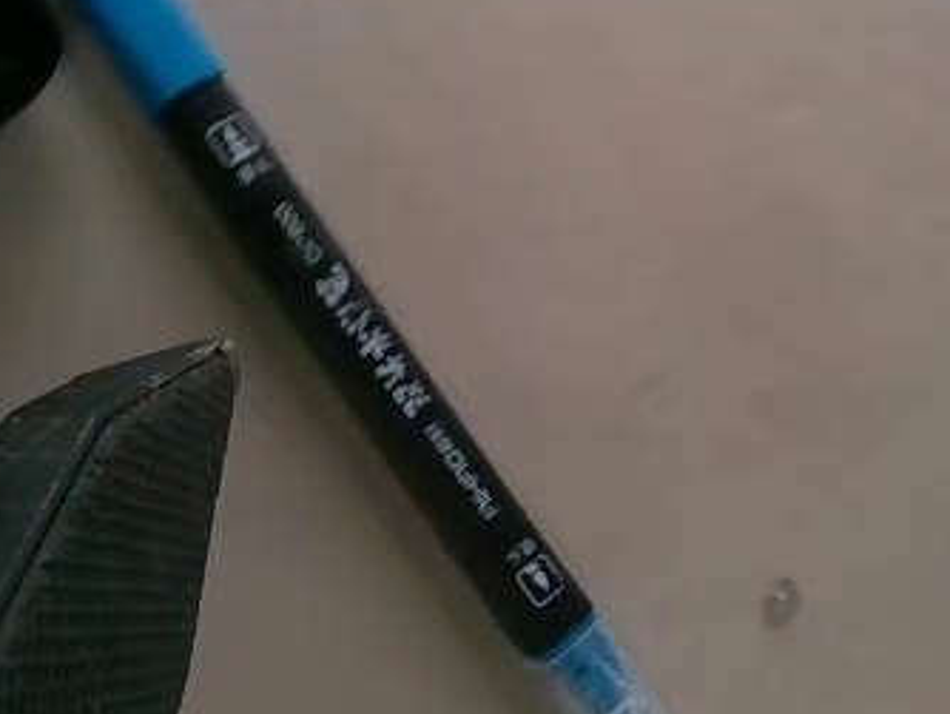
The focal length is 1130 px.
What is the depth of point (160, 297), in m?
0.159
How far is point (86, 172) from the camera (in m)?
0.159
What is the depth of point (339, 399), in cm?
15.9
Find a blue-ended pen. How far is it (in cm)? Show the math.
Location: (496, 541)
Opposite edges: (337, 384), (402, 339)
Size in pixels = √((402 - 337)² + (384 - 339)²) = 79 px
True size ≈ 1.1 cm
Distance from the camera = focal length × true size / size in pixels = 1130 × 1.1 / 79 = 15.7 cm
